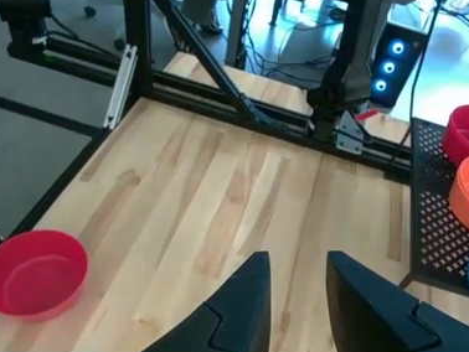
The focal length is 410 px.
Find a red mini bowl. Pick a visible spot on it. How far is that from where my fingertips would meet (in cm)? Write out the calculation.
Where the fingertips would meet: pixel (307, 273), depth ≈ 10.9 cm
Red mini bowl: pixel (35, 269), depth ≈ 52.5 cm
Forward = object depth - fingertip depth = 52.5 - 10.9 = 41.6 cm
Right of the fingertips ≈ -31.5 cm
Down from the fingertips ≈ 6.7 cm
Distance = √(forward² + right² + down²) = √(41.6² + (-31.5)² + 6.7²) = 52.6 cm
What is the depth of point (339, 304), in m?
0.094
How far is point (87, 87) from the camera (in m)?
2.059
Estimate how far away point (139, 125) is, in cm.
74.1
